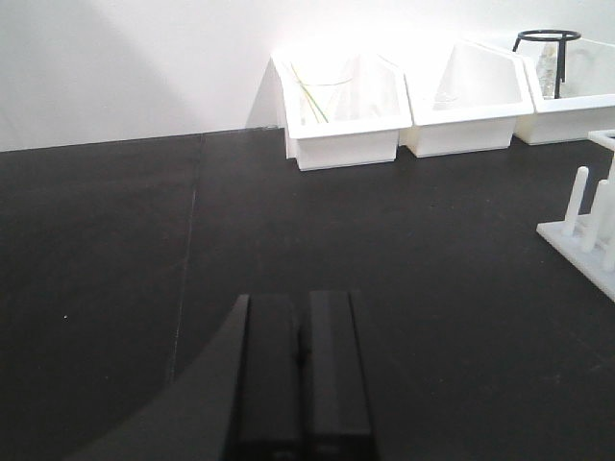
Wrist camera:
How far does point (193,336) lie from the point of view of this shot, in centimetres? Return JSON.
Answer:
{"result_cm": 36.4}
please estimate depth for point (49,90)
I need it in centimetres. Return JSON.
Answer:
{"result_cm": 74.5}
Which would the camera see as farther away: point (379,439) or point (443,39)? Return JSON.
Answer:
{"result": "point (443,39)"}
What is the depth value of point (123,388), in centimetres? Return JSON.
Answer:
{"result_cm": 32.2}
